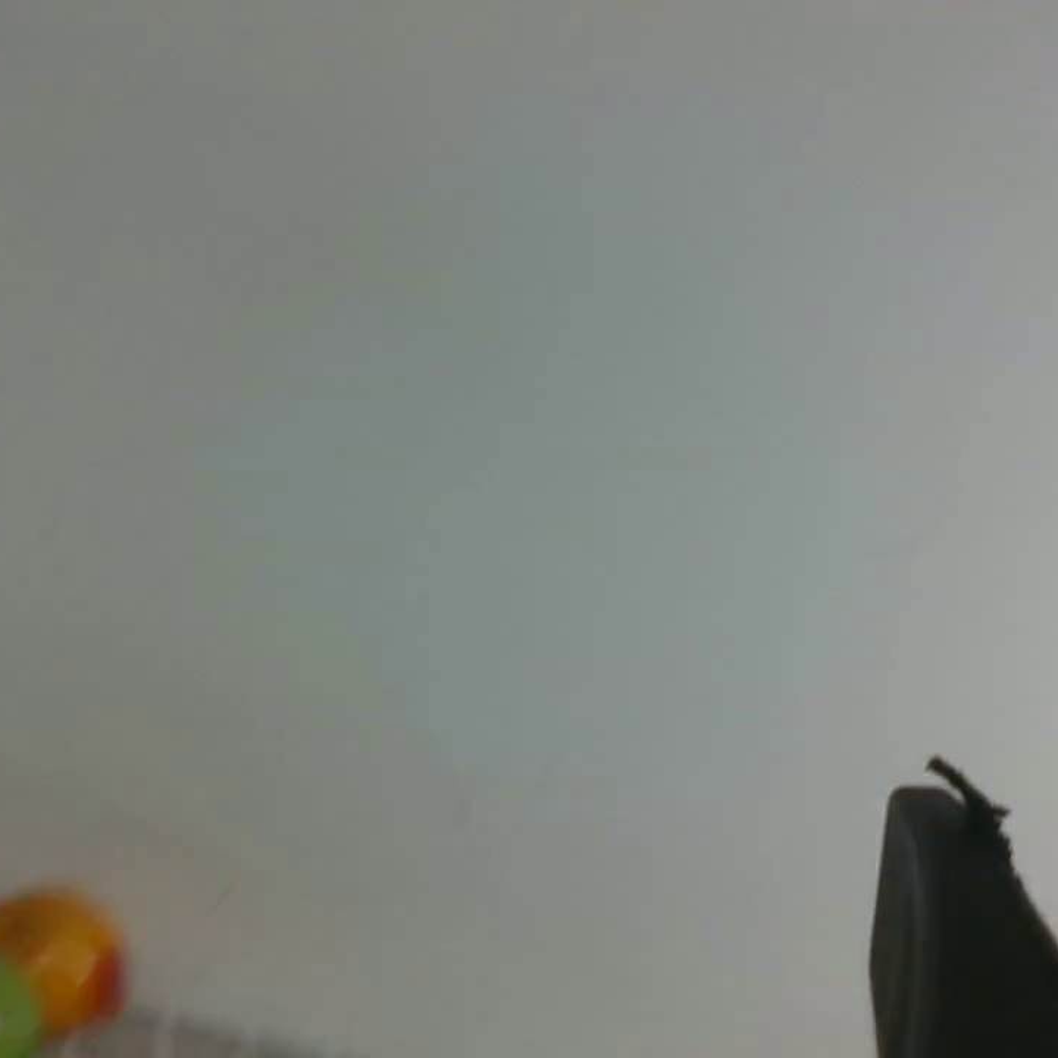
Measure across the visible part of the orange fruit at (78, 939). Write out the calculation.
Real span ≈ 4.2 cm
Edge pixels: (27, 982), (109, 914)
Span in pixels = √((109 - 27)² + (982 - 914)²) = 107 px
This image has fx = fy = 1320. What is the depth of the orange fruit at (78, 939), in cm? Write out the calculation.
Depth = focal length × real span / span in pixels = 1320 × 4.2 / 107 = 51.8 cm
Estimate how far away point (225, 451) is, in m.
0.492
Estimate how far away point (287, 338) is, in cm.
47.9
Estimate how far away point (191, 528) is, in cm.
50.0
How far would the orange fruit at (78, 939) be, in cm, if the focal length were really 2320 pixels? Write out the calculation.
Depth = focal length × real span / span in pixels = 2320 × 4.2 / 107 = 91.1 cm
